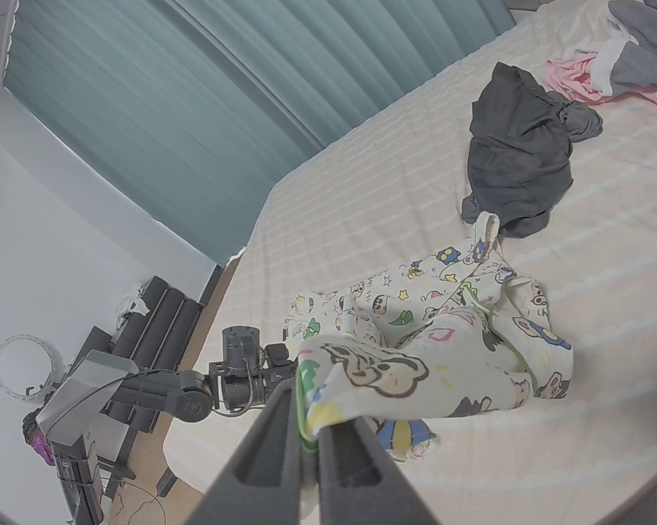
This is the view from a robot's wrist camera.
the point at (420,271) z distance from camera: 52 centimeters
the point at (255,193) depth value: 201 centimeters
camera range to the point at (136,92): 140 centimeters
the point at (287,26) observed depth: 111 centimeters
camera depth of the point at (217,285): 271 centimeters
